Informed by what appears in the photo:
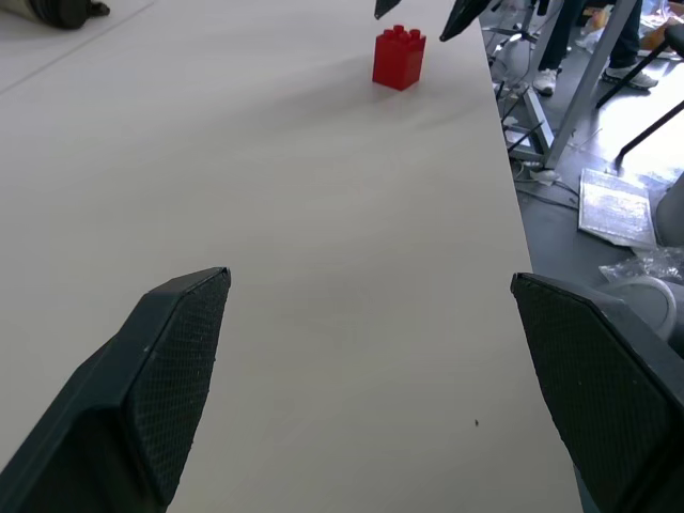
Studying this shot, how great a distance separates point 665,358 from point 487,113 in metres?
0.31

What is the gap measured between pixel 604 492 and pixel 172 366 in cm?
7.3

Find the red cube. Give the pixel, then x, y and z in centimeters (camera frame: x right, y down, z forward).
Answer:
[398, 59], at (4.6, -16.4, 34.7)

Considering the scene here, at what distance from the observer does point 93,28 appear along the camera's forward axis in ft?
1.47

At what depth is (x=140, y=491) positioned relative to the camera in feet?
0.20

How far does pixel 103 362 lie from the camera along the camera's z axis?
0.06 m

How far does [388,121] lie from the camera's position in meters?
0.32

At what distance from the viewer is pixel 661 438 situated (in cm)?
5.8

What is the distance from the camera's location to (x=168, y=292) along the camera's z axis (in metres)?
0.08

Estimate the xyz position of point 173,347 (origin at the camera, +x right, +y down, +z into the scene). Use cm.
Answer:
(-2.7, 1.5, 6.8)

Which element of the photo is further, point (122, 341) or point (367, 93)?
point (367, 93)

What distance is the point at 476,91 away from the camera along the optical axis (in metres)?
0.36

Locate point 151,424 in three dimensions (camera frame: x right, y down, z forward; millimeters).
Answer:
(-28, 25, 62)

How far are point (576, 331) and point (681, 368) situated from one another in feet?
0.06

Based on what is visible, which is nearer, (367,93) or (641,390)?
(641,390)

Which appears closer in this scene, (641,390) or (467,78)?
(641,390)

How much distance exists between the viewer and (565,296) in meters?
0.08
